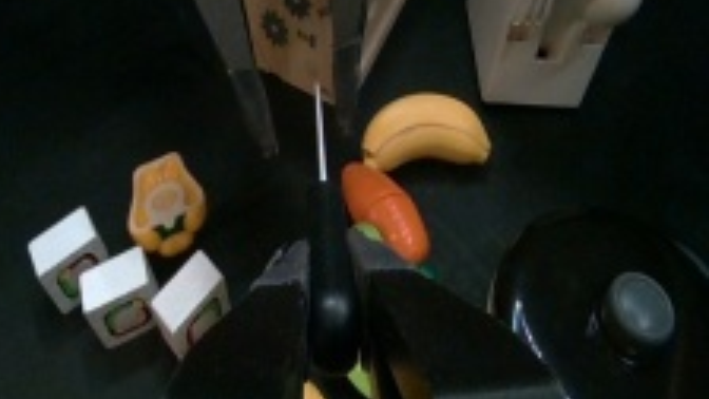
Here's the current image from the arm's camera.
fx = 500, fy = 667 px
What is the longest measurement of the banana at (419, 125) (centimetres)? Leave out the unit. 8.1
